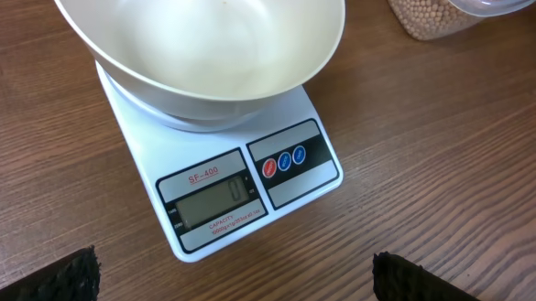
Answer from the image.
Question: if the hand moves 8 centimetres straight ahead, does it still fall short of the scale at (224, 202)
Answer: Yes.

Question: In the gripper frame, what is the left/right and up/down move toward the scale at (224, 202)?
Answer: 0.5 inches to the left / 2.0 inches down.

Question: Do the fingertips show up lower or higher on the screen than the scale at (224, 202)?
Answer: Lower.

